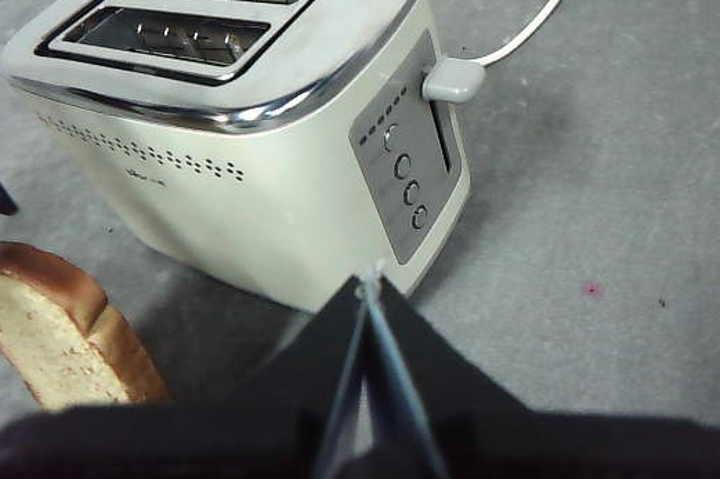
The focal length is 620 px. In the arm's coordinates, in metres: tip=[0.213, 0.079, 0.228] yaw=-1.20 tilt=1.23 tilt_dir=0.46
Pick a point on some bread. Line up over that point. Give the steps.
Bread: at (46, 314)
Where the gripper would land: below the image
Error right in the image ≈ -0.164 m
Error up in the image ≈ 0.073 m
Image right, in the arm's axes = (cos(yaw), sin(yaw)) = (cos(-1.20), sin(-1.20)) = (0.362, -0.932)
Image up, in the arm's axes = (-sin(yaw), cos(yaw)) = (0.932, 0.362)
Move = error right × image right + error up × image up = -0.164 × (0.362, -0.932) + 0.073 × (0.932, 0.362) = (0.009, 0.179) m
New position = tip + move = (0.213, 0.079) + (0.009, 0.179) = (0.222, 0.258) m
Distance to move = √(0.009² + 0.179²) = 0.179 m
Lined up before the move (within 0.02 m)? 0.179 ≥ 0.02, so no
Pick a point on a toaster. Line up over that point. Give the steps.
Toaster: at (252, 93)
Where the gripper would land: below the image
Error right in the image ≈ -0.064 m
Error up in the image ≈ 0.139 m
Image right, in the arm's axes = (cos(yaw), sin(yaw)) = (cos(-1.20), sin(-1.20)) = (0.362, -0.932)
Image up, in the arm's axes = (-sin(yaw), cos(yaw)) = (0.932, 0.362)
Move = error right × image right + error up × image up = -0.064 × (0.362, -0.932) + 0.139 × (0.932, 0.362) = (0.106, 0.110) m
New position = tip + move = (0.213, 0.079) + (0.106, 0.110) = (0.319, 0.189) m
Distance to move = √(0.106² + 0.110²) = 0.153 m
Lined up before the move (within 0.02 m)? 0.153 ≥ 0.02, so no
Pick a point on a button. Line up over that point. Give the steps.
Button: at (402, 164)
Where the gripper would land: below the image
Error right in the image ≈ -0.013 m
Error up in the image ≈ 0.161 m
Image right, in the arm's axes = (cos(yaw), sin(yaw)) = (cos(-1.20), sin(-1.20)) = (0.362, -0.932)
Image up, in the arm's axes = (-sin(yaw), cos(yaw)) = (0.932, 0.362)
Move = error right × image right + error up × image up = -0.013 × (0.362, -0.932) + 0.161 × (0.932, 0.362) = (0.145, 0.070) m
New position = tip + move = (0.213, 0.079) + (0.145, 0.070) = (0.358, 0.149) m
Distance to move = √(0.145² + 0.070²) = 0.161 m
Lined up before the move (within 0.02 m)? 0.161 ≥ 0.02, so no
